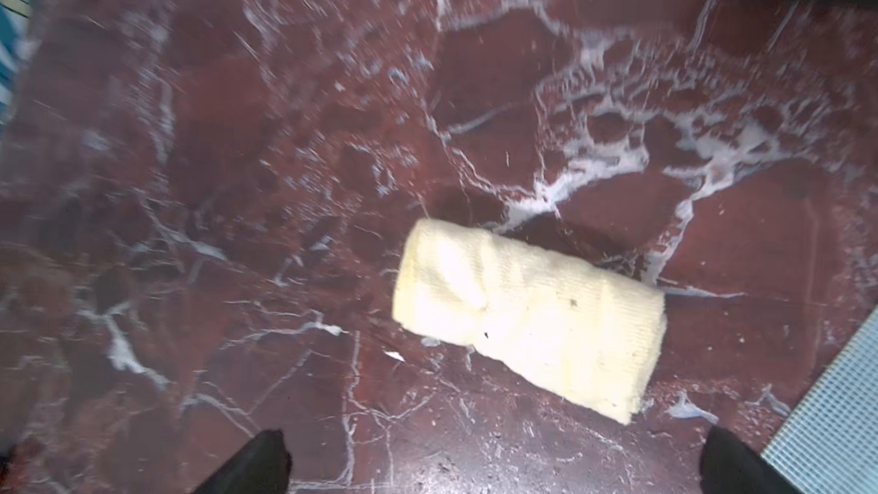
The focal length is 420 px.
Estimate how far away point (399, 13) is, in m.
0.324
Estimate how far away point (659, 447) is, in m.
0.240
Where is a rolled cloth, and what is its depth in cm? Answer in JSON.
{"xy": [528, 320], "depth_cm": 22.6}
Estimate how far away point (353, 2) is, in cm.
33.7
